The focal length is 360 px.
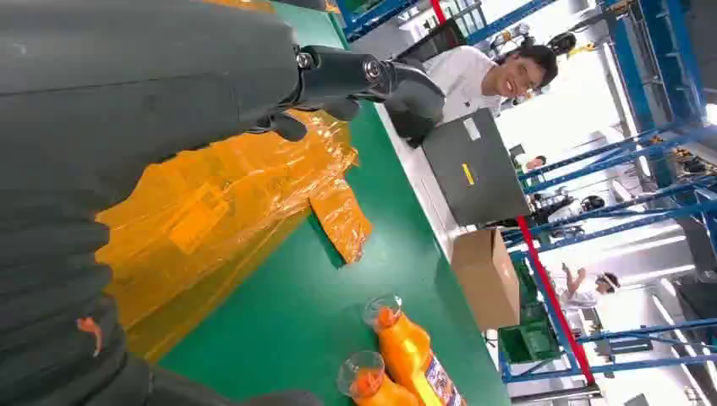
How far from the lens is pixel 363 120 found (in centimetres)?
82.8

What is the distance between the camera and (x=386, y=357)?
518 mm

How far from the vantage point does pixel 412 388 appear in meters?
0.496

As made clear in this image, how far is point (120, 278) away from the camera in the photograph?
26.1cm
